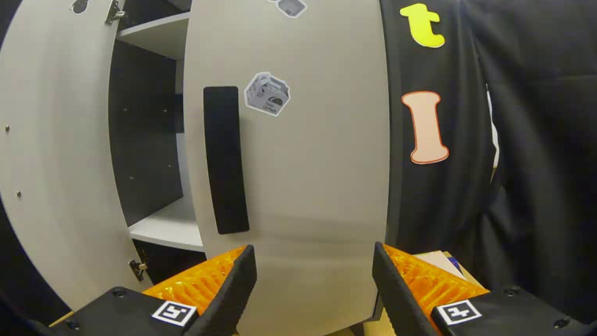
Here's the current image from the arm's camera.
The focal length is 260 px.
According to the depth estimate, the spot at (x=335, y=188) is 33 centimeters from the camera.
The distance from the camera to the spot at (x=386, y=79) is 30 centimeters.
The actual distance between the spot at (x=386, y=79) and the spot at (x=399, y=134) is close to 9 centimeters.
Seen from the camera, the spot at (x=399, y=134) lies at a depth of 32 centimeters.
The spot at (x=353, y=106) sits 30 centimeters from the camera.
